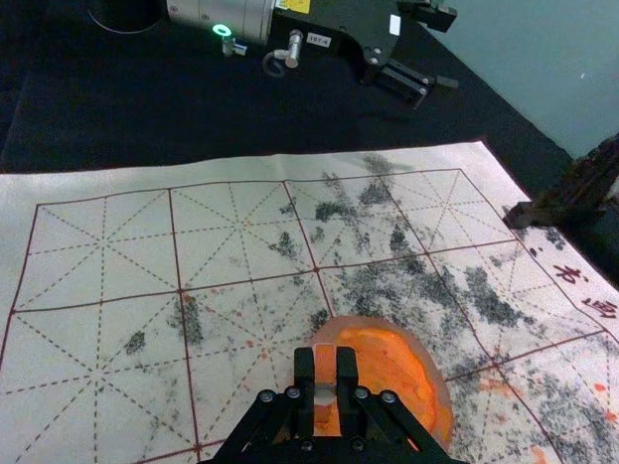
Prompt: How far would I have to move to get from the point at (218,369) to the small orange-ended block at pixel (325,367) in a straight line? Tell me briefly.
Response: About 10.8cm apart.

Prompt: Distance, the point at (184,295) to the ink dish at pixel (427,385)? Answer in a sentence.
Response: It comes to 16.5cm.

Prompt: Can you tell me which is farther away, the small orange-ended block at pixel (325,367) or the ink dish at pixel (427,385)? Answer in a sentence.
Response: It's the ink dish.

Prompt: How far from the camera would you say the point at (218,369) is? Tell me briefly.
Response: Looks like 23.4cm.

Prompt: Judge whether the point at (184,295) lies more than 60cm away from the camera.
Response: no

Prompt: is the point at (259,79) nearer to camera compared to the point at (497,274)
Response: no

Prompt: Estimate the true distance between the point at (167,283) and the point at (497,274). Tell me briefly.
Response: Straight line: 25.9cm.

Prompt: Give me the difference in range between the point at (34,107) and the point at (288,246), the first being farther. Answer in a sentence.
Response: The gap is 6.3cm.

